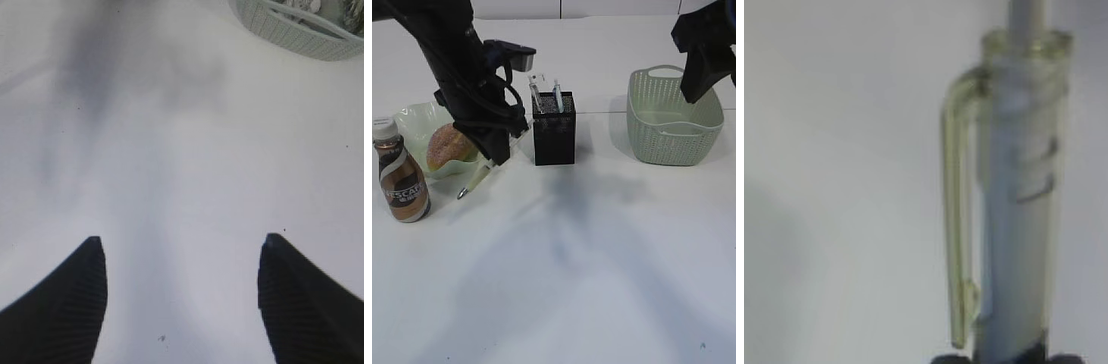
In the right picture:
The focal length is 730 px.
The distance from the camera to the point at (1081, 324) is 0.24 meters.
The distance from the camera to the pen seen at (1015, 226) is 0.09 meters.
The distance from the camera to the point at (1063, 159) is 0.23 meters.
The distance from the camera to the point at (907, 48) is 0.23 meters.
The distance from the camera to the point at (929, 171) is 0.23 meters.
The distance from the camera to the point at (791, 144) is 0.23 meters.
